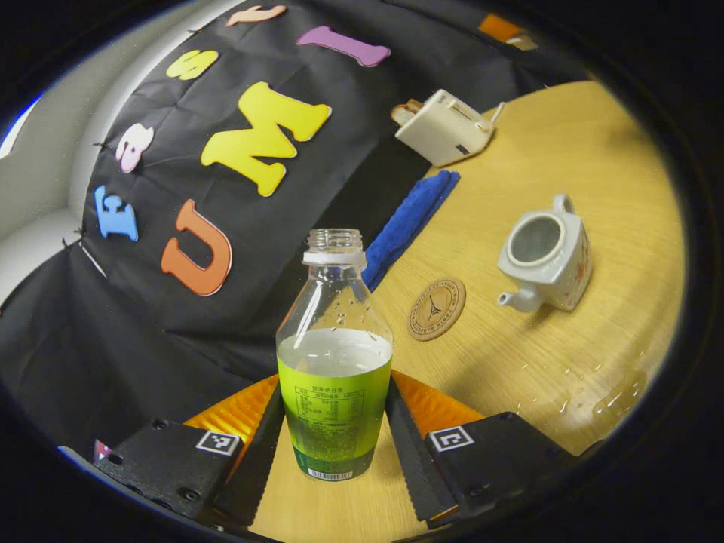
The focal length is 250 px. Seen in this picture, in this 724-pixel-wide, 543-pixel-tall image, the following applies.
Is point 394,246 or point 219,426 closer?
point 219,426

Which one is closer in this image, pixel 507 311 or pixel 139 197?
pixel 507 311

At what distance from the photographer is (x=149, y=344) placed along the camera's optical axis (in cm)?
56.6

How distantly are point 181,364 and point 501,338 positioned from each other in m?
0.903

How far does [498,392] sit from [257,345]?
2.520ft

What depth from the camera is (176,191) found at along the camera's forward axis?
1.858 ft

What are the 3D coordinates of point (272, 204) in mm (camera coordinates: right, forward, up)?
(-236, 597, 210)

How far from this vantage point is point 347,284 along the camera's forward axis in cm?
10.7

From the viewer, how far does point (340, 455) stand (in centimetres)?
9.7

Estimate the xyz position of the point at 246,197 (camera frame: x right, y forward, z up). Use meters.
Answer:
(-0.317, 0.591, 0.241)

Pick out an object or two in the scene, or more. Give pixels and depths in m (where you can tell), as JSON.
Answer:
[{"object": "water bottle", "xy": [335, 361]}, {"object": "round coaster", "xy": [437, 308], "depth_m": 0.271}, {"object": "white teapot", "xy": [546, 259]}]

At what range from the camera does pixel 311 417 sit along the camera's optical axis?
95 millimetres

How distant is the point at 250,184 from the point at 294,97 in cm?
32.0

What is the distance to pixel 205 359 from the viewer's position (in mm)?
684

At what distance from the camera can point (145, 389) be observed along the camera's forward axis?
0.462 meters

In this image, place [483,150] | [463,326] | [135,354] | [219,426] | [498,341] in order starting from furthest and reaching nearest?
[135,354], [483,150], [463,326], [498,341], [219,426]

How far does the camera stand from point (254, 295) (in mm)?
666

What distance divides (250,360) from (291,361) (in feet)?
2.625
